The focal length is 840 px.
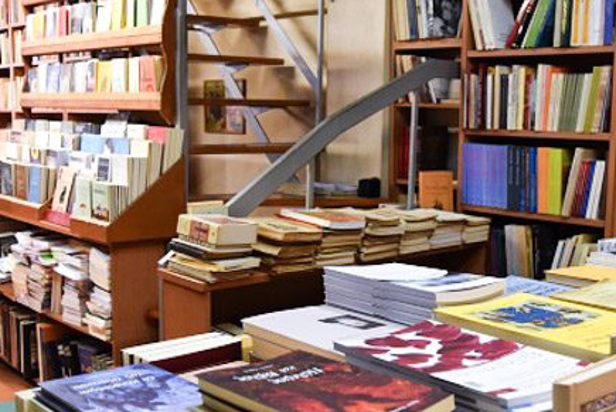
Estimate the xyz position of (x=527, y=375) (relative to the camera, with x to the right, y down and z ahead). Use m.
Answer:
(0.30, 0.23, 1.12)

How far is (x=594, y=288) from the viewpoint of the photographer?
5.61 feet

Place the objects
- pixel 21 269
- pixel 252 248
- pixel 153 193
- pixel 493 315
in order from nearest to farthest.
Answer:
pixel 493 315, pixel 252 248, pixel 153 193, pixel 21 269

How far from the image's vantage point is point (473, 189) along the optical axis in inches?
152

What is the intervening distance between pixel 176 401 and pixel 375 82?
3.59m

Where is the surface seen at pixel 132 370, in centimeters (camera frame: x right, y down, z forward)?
(-28, 27, 137)

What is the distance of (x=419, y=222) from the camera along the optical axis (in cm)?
302

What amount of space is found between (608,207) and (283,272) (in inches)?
56.8

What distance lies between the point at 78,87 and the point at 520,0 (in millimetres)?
2825

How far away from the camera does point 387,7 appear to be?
177 inches

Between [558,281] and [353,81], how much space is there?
2.95 meters

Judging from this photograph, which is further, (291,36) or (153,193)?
(291,36)

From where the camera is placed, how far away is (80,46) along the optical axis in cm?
527

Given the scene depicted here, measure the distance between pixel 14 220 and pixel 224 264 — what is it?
2.58 metres

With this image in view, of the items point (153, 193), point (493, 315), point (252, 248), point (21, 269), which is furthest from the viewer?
point (21, 269)

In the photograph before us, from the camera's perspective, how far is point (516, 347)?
1254 mm

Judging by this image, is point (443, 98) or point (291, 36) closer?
point (443, 98)

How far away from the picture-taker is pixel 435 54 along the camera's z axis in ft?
14.1

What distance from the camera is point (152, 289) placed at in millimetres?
3768

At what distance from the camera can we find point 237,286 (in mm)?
2683

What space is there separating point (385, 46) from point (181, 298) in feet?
7.39

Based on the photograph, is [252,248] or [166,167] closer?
[252,248]

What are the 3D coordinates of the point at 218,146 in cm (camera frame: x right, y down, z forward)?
(-44, -29, 424)
